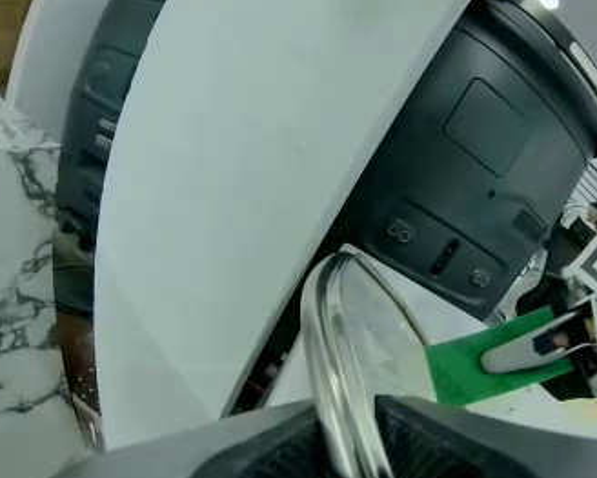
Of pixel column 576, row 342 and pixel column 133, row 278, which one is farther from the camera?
Pixel column 133, row 278
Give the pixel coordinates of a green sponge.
column 459, row 371
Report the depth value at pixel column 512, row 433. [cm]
5.1 centimetres
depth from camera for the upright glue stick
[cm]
Can't see any upright glue stick
